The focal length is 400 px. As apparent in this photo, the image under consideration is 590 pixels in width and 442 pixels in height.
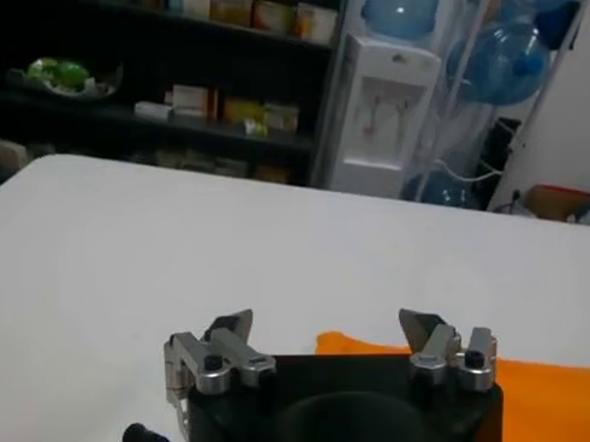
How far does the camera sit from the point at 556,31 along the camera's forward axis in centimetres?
132.8

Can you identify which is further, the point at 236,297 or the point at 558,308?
the point at 558,308

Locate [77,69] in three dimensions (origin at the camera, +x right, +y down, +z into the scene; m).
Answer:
(-0.782, -0.546, 1.456)

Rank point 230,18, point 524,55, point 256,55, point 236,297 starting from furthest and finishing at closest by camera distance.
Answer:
point 256,55, point 230,18, point 524,55, point 236,297

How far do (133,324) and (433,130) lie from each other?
174.8cm

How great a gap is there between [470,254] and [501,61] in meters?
1.114

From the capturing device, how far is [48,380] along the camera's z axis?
24.0 centimetres

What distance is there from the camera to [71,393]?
236 millimetres

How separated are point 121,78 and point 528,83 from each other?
1.523 metres

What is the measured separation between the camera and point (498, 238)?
0.479 m

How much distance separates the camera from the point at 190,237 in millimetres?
383

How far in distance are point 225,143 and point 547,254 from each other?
58.87 inches

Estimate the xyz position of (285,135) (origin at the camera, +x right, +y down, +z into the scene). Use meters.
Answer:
(-0.037, -0.346, 1.614)

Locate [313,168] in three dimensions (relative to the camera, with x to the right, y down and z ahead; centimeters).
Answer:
(7.8, -21.8, 167.1)

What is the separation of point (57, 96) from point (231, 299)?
1.502 meters

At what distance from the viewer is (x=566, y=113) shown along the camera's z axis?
5.825 ft

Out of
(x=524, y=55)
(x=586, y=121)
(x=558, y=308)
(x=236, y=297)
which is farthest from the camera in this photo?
(x=586, y=121)

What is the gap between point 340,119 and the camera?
4.815 feet

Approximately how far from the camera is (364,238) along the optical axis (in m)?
0.431

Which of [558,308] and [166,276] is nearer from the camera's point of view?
[166,276]

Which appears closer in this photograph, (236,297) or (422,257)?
(236,297)

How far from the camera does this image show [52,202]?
1.302 feet

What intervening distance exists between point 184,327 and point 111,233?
0.136 meters
